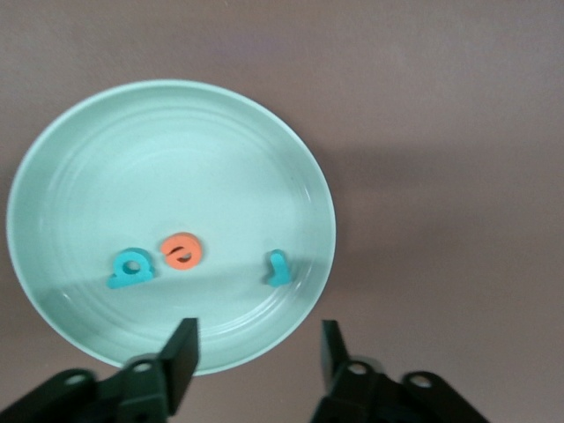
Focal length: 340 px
- Left/right offset of the round pale mint-green plate seen at (168,151) with respect to the end effector?
a: right by 6.2 cm b: left by 6.2 cm
- b
- Left/right offset of the green plate seen at (88,142) with respect to the end effector?
a: right by 10.5 cm b: left by 10.5 cm
- b
- After a 10 cm push forward along its pointing axis, is the end effector still shy of the round pale mint-green plate seen at (168,151)?
a: No b: Yes
- a
